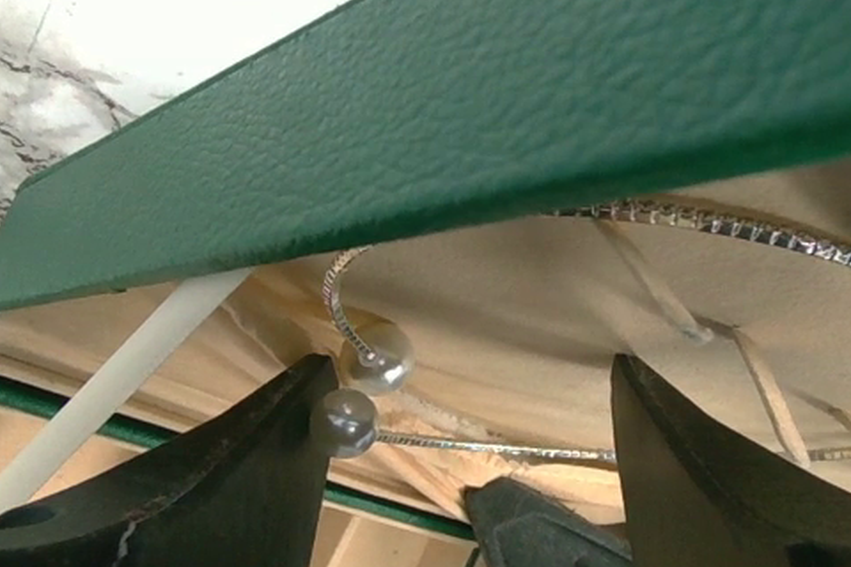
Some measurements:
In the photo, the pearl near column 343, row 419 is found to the left of the gripper.
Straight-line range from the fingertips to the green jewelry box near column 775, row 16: 0.104 meters.
